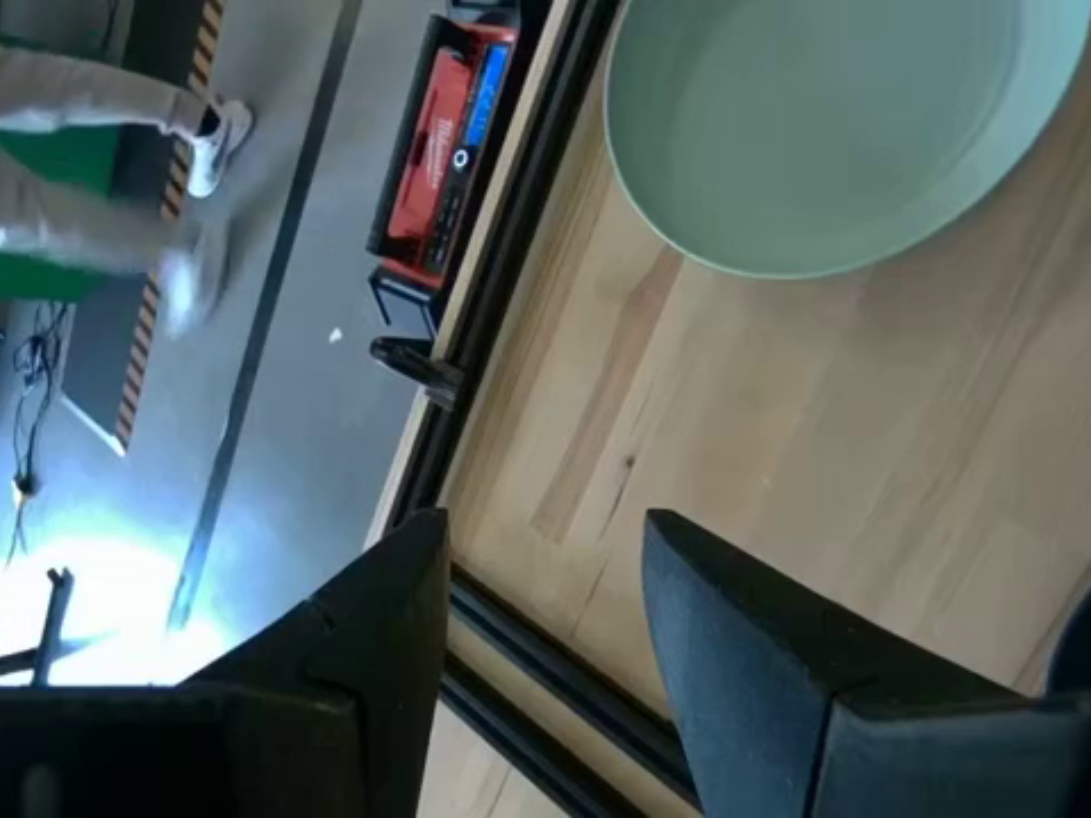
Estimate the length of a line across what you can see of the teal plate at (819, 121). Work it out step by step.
True size ~ 18.3 cm
Opposite edges: (608, 138), (1035, 138)
Size in the image = 1035 - 608 = 427 px
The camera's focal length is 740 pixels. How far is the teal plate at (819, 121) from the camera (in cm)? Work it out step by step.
Depth = focal length * true size / size in the image = 740 * 18.3 / 427 = 31.7 cm
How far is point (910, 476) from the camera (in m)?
0.327
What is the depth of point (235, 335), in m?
2.096
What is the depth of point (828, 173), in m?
0.345
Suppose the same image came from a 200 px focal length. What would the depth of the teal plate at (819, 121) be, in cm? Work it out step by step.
Depth = focal length * true size / size in the image = 200 * 18.3 / 427 = 8.6 cm
